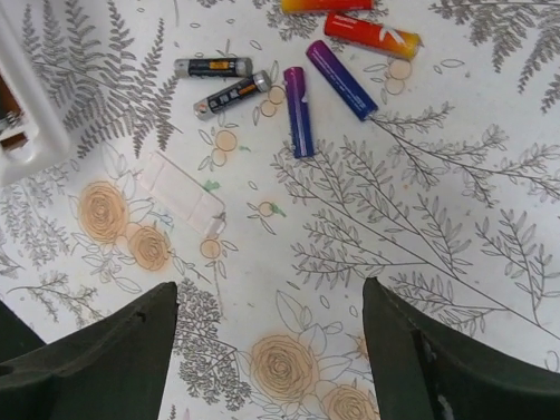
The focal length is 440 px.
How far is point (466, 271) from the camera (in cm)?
19.9
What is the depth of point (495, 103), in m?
0.185
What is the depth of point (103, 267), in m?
0.282
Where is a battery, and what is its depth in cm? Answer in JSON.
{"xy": [257, 84], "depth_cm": 21.5}
